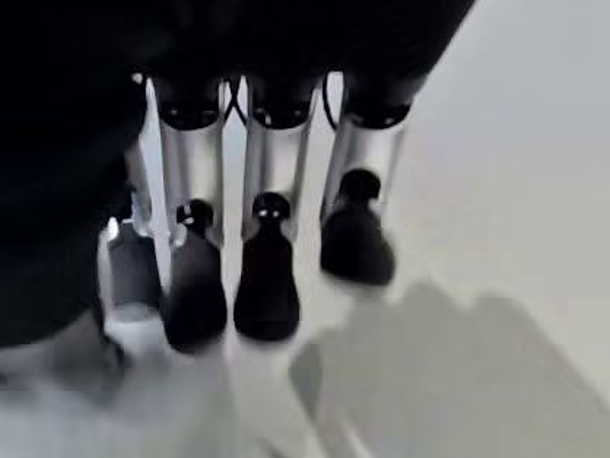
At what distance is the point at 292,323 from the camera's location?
0.408 feet

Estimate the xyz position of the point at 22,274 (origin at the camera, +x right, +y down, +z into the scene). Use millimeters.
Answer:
(-66, 10, 98)

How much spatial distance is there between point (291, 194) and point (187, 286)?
1.62 inches

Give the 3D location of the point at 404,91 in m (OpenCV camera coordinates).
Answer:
(0.020, -0.029, 0.109)

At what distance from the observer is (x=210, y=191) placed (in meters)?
0.13

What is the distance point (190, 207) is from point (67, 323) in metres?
0.05

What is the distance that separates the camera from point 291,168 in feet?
0.44

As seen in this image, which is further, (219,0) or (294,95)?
(294,95)

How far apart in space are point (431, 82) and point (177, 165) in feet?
0.76

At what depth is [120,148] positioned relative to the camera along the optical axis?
7.5 centimetres

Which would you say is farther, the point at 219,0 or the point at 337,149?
the point at 337,149

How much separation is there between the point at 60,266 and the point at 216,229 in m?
0.04

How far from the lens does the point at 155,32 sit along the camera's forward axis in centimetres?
6.2

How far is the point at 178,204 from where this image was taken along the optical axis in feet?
0.43

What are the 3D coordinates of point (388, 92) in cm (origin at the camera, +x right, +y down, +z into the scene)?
(1.7, -2.8, 10.9)

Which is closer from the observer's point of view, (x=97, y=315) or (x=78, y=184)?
(x=78, y=184)

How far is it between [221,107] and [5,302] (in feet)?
0.25

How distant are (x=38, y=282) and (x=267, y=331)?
0.06 meters

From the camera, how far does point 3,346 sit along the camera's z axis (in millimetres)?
127

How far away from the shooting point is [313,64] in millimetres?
87

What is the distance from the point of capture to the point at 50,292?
114 mm
